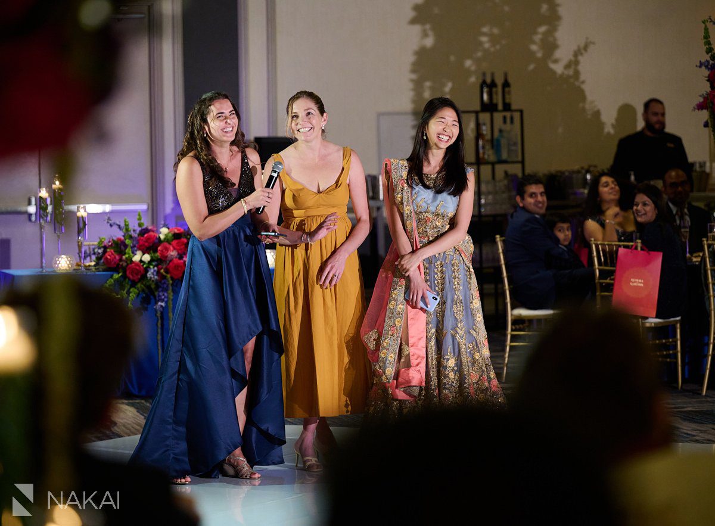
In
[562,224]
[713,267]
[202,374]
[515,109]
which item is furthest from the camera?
[515,109]

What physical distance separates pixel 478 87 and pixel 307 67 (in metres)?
1.69

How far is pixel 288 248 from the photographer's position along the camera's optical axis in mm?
3096

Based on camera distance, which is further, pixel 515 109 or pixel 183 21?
pixel 515 109

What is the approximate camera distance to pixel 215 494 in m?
2.94

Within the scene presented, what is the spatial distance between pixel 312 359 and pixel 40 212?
3.94 ft

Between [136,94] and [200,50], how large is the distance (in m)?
7.65

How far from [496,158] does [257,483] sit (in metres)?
5.18

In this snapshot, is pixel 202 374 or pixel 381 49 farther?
pixel 381 49

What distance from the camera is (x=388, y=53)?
8.07 m

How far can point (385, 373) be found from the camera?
9.96 ft

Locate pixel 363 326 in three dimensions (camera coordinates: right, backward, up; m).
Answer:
(0.02, -3.11, -0.24)

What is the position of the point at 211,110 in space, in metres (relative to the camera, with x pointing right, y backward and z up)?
(-0.52, -2.94, 0.54)

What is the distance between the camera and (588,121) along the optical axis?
8.15 m

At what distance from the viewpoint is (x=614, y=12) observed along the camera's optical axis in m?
8.16

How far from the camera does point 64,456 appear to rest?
1.18 feet

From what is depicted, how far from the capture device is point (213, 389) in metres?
2.90

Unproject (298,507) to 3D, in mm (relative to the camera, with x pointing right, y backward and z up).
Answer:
(-195, -2738, -810)

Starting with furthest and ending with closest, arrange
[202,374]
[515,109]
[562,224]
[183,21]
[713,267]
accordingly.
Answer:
[515,109], [562,224], [713,267], [202,374], [183,21]

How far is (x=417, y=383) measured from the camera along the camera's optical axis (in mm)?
3020

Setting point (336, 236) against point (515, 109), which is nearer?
point (336, 236)

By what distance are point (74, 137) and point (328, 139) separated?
776cm

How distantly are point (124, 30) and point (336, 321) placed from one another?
277cm
